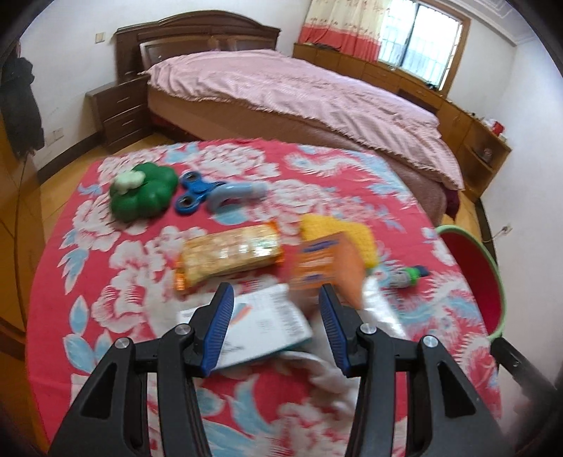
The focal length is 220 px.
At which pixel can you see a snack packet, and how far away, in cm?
(229, 255), 17.8 cm

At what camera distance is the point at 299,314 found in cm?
15.1

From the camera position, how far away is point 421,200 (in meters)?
0.641

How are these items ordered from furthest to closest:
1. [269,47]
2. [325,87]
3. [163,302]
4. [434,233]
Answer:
[269,47] → [325,87] → [434,233] → [163,302]

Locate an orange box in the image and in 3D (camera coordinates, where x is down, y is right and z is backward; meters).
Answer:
(326, 265), at (0.023, 0.033, -0.147)

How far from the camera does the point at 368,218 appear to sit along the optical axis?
0.877ft

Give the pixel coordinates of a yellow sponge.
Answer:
(346,228)

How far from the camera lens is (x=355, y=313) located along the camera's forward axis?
89 mm

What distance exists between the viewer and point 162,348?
0.063 meters

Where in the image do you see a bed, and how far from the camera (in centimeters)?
(299, 91), 82.3 centimeters

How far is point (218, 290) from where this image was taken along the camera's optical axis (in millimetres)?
109

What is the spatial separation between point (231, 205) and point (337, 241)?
138mm

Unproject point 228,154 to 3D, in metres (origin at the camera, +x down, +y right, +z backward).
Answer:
(-0.122, -0.079, -0.315)

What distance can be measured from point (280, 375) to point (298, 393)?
0.068 ft

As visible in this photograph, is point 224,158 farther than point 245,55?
No

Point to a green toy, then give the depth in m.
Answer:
[143,192], 0.201 m

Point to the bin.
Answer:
(475,274)

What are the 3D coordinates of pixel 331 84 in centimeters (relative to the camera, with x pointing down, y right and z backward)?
(-105.3, 37.0, -123.9)

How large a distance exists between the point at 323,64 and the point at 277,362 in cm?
344.9

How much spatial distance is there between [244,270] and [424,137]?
88.9 centimetres

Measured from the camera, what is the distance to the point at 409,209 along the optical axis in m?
0.301

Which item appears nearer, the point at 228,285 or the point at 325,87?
the point at 228,285

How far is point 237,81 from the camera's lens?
2.962 ft
